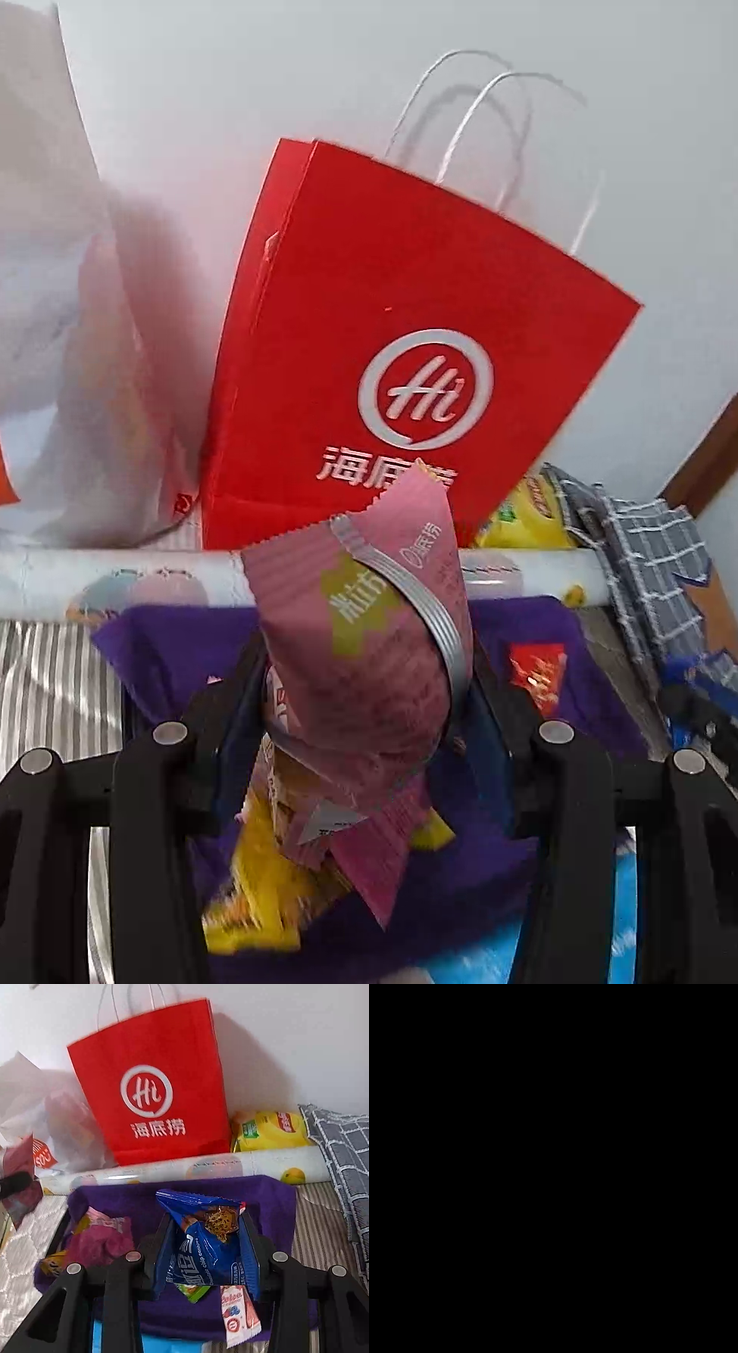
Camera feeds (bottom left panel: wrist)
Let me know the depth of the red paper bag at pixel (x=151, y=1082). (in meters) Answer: About 0.267 meters from the camera.
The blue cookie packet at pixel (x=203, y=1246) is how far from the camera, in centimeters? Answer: It's 10.0 centimeters away.
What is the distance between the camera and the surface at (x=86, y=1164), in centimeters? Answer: It's 37.9 centimeters away.
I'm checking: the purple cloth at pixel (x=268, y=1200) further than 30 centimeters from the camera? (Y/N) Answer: N.
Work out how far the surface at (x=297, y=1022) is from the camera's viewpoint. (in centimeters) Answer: Roughly 24.0 centimeters.
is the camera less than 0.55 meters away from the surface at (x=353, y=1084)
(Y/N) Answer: Y.
